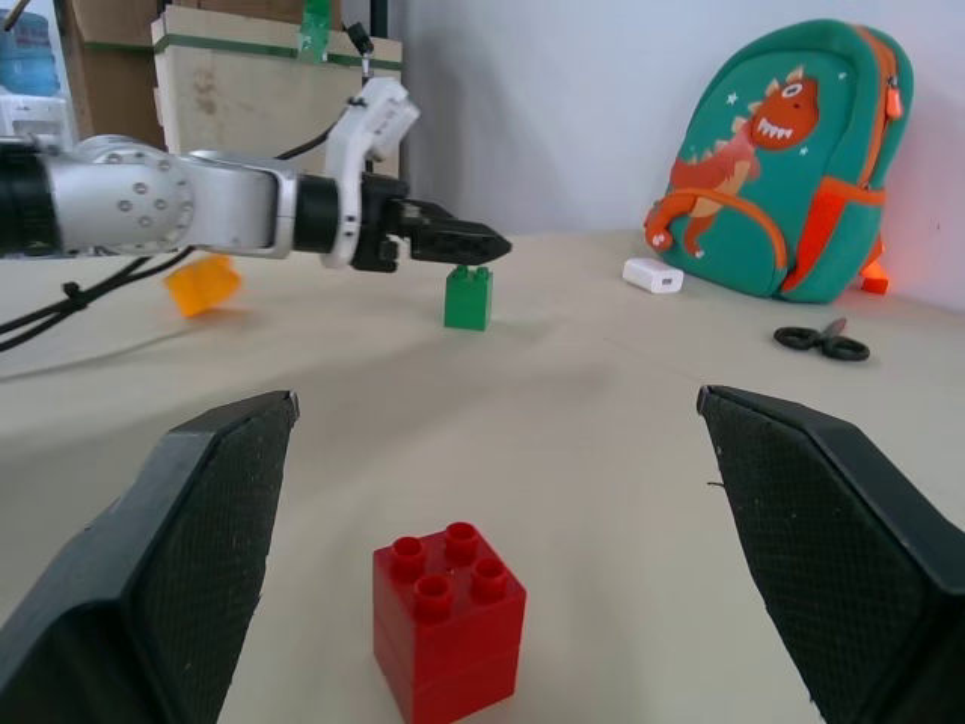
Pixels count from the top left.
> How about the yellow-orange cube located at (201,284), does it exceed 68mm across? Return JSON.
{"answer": false}
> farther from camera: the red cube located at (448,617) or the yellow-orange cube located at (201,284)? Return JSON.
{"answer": "yellow-orange cube"}
